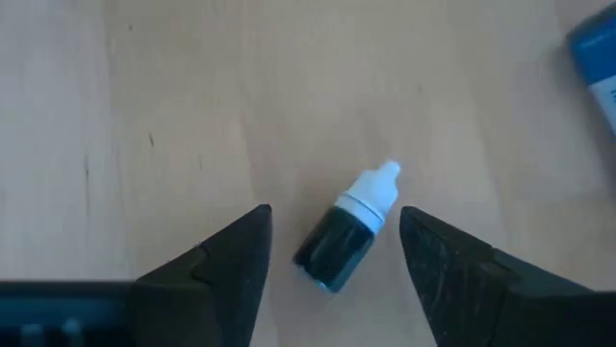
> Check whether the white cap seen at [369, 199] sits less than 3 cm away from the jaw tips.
Yes.
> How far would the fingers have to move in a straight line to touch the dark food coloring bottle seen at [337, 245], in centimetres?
Something like 1.2 cm.
